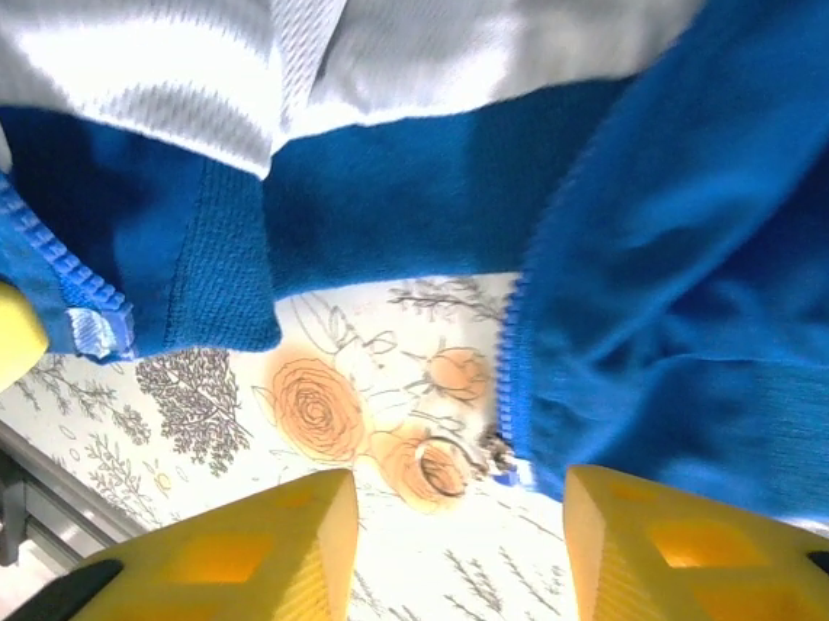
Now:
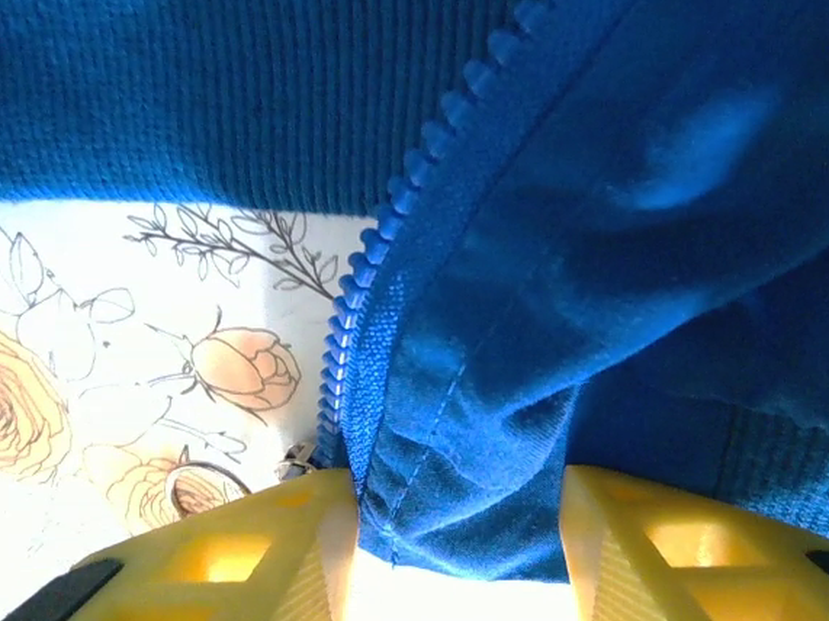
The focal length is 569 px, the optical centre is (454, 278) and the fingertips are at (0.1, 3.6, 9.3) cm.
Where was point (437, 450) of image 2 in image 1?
[566, 403]
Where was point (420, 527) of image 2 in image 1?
[565, 464]
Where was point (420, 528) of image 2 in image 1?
[565, 465]
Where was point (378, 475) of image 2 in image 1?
[535, 433]
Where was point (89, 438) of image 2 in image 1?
[372, 428]
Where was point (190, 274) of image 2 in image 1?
[425, 319]
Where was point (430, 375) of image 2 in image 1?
[552, 351]
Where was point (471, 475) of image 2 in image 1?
[589, 413]
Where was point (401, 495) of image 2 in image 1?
[551, 443]
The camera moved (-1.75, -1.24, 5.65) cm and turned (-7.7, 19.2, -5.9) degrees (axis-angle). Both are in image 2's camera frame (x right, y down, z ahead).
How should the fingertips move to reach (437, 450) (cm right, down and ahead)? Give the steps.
Same point in image 1: (566, 403)
Lens distortion: small
Without the rotation = (566, 403) rotated by (7.7, -19.2, 5.9) degrees = (364, 324)
Parallax in y = 324 − 450 = -126 px
Pixels from centre = 324 − 278 = 46 px
Depth = (focal length × move down − pixels from centre × move ahead) ÷ parallax = (569 × (-1.24) − 46 × 5.65) ÷ (-126) = (-705.56 − 259.9) ÷ (-126) = -965.46 ÷ (-126) = 7.7 cm
Right of the camera = (x − centre x) × depth ÷ focal length = (437 − 454) × 7.7 ÷ 569 = -0.2 cm
Down from the camera = (y − centre y) × depth ÷ focal length = (450 − 278) × 7.7 ÷ 569 = 2.3 cm
Offset = (right, down, depth) − fingertips = (-0.2, 2.3, 7.7) − (0.1, 3.6, 9.3) = (-0.3, -1.3, -1.6) cm
Is that point where the fingertips would close? no
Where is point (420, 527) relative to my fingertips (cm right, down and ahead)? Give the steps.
Same point in image 1: (565, 464)
Lens distortion: small
Without the rotation = (565, 464) rotated by (7.7, -19.2, 5.9) degrees = (357, 382)
Parallax in y = 382 − 527 = -145 px
Pixels from centre = 382 − 278 = 104 px
Depth = (focal length × move down − pixels from centre × move ahead) ÷ parallax = (569 × (-1.24) − 104 × 5.65) ÷ (-145) = (-705.56 − 587.6) ÷ (-145) = -1293.16 ÷ (-145) = 8.9 cm
Right of the camera = (x − centre x) × depth ÷ focal length = (420 − 454) × 8.9 ÷ 569 = -0.5 cm
Down from the camera = (y − centre y) × depth ÷ focal length = (527 − 278) × 8.9 ÷ 569 = 3.9 cm
Offset = (right, down, depth) − fingertips = (-0.5, 3.9, 8.9) − (0.1, 3.6, 9.3) = (-0.6, 0.3, -0.4) cm
Is that point where the fingertips would close? yes
